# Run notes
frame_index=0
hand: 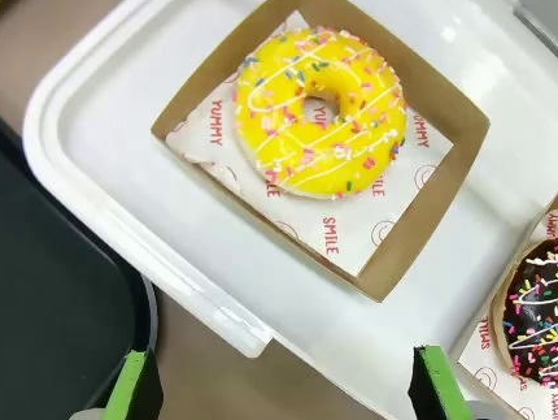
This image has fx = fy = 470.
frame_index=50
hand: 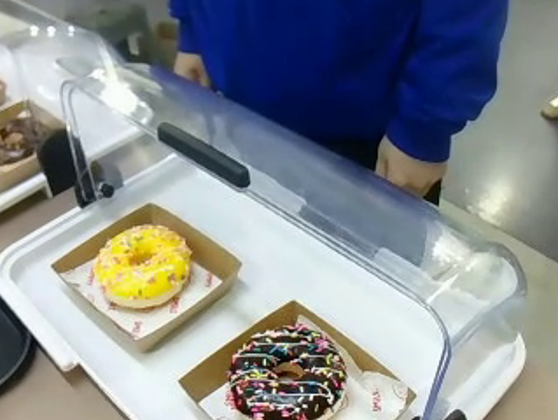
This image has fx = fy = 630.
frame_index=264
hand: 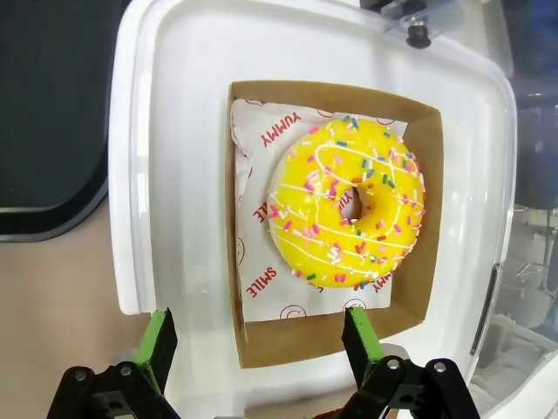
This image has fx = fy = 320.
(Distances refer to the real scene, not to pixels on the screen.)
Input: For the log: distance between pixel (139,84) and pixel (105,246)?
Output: 8.9 cm
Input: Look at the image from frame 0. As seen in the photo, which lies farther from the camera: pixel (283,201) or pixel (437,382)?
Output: pixel (283,201)
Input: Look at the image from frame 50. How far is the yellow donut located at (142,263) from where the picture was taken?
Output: 59.5 cm
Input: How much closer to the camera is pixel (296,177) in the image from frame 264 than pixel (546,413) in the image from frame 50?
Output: 33.9 cm
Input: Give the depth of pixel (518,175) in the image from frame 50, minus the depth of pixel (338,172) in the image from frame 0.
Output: 187.5 cm
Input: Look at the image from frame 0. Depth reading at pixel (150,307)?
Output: 22.8 cm
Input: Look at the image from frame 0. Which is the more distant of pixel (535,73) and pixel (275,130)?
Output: pixel (535,73)
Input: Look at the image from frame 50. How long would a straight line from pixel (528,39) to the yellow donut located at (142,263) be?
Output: 287.1 cm
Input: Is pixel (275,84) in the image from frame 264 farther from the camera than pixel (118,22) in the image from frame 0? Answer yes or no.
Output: no
